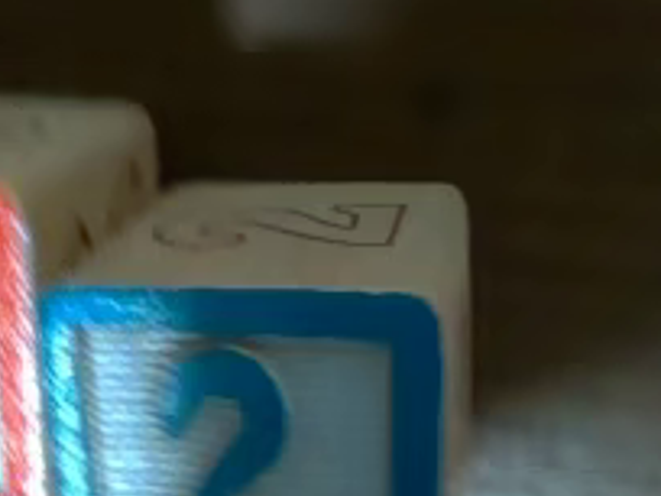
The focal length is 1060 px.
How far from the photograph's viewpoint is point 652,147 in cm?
9.5

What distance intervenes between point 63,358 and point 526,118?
0.05m

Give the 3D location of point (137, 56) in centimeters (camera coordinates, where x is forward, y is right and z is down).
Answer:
(10.0, -1.8, -1.8)

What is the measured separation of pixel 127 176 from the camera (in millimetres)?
92

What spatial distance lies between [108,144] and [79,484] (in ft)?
0.10

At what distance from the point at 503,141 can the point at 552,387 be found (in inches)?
0.97

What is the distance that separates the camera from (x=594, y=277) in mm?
99

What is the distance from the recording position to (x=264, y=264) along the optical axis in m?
0.08

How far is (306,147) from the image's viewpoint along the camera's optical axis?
100 mm

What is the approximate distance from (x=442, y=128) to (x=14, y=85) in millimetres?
41

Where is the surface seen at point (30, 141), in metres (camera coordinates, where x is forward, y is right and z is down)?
(0.087, -0.025, -0.009)

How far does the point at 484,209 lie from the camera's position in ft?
0.32

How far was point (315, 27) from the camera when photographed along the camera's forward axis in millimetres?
96

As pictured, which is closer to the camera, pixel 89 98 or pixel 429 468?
pixel 429 468

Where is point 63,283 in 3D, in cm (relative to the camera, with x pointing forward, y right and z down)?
(7.5, -1.9, 0.3)

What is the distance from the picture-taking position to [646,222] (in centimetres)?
9.7

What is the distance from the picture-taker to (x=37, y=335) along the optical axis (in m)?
0.07

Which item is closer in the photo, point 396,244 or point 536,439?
point 396,244

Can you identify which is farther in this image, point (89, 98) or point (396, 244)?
point (89, 98)

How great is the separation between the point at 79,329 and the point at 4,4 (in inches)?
1.62
